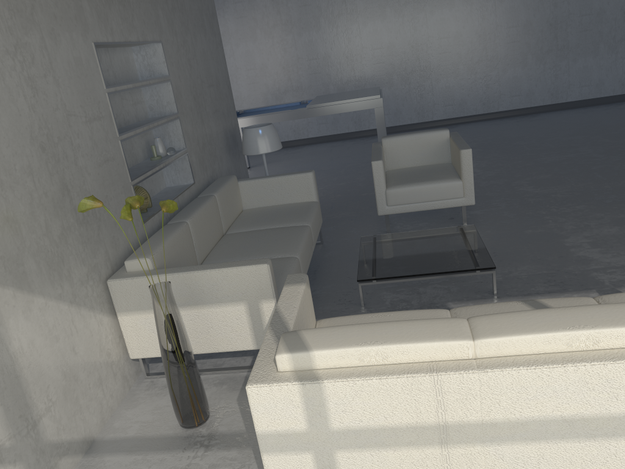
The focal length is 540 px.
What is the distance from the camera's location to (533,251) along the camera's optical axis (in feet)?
11.6

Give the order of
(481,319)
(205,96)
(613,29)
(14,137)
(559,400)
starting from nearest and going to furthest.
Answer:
(559,400)
(481,319)
(14,137)
(205,96)
(613,29)

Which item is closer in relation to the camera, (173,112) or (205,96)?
(173,112)

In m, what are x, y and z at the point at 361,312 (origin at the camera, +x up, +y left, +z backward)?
(-0.45, -0.28, -3.14)

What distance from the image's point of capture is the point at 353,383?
1.51 meters

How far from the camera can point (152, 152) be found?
3.79m

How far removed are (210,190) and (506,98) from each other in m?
6.09

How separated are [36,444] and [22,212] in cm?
88

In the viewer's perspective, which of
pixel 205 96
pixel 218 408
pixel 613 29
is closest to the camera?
pixel 218 408

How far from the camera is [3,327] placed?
6.36 ft

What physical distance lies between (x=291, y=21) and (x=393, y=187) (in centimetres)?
510

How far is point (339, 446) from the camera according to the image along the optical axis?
159 centimetres

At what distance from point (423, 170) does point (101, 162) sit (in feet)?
8.69

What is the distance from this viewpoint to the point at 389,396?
151 cm

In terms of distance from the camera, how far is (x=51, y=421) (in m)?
2.13

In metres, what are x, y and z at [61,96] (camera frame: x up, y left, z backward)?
(0.62, 1.13, -2.44)

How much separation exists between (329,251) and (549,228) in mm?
1605

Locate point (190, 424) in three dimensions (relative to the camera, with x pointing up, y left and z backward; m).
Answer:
(-0.82, 0.53, -2.35)

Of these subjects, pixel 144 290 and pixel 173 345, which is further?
pixel 144 290

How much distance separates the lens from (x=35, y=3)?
2318 millimetres

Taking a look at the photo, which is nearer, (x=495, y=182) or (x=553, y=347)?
(x=553, y=347)

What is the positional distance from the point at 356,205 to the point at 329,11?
4.28 metres

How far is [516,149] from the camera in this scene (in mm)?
6330
